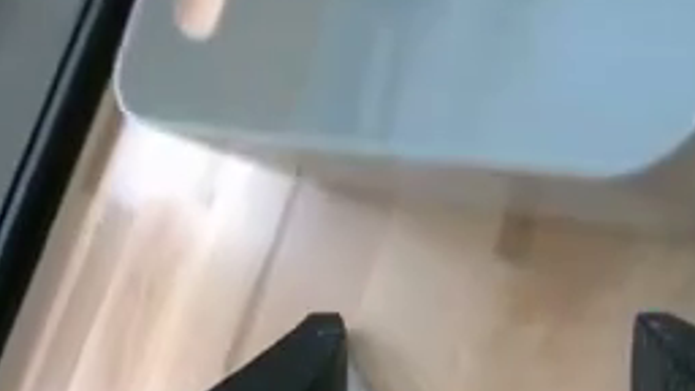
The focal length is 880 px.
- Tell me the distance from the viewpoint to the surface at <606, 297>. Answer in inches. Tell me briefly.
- Roughly 10.0 inches from the viewpoint.
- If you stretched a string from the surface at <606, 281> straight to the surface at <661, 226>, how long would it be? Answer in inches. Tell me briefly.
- ~1.2 inches
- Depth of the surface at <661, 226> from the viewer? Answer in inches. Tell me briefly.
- Estimated at 9.1 inches.
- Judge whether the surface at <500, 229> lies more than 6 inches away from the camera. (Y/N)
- Y
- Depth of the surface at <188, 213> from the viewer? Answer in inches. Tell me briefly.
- Close to 14.5 inches.
